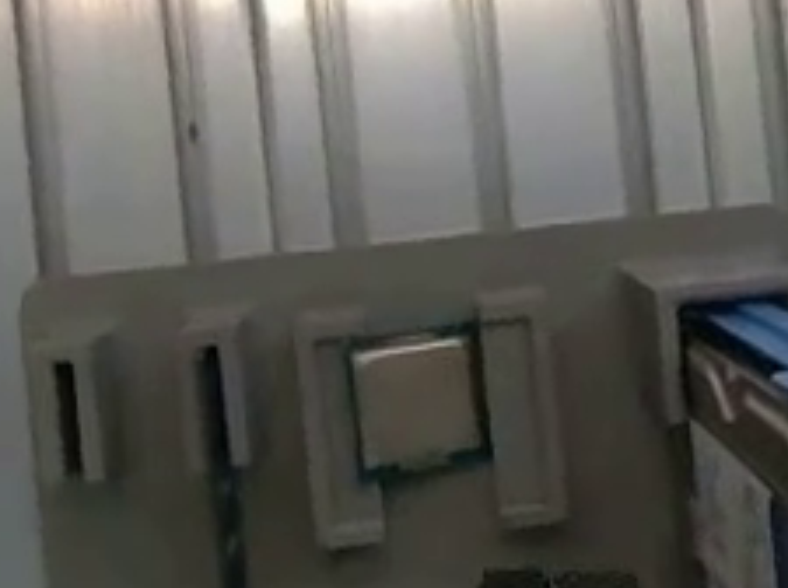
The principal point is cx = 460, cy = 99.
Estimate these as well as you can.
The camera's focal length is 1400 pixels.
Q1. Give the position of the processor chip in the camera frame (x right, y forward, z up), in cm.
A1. (-1.3, 35.8, -7.9)

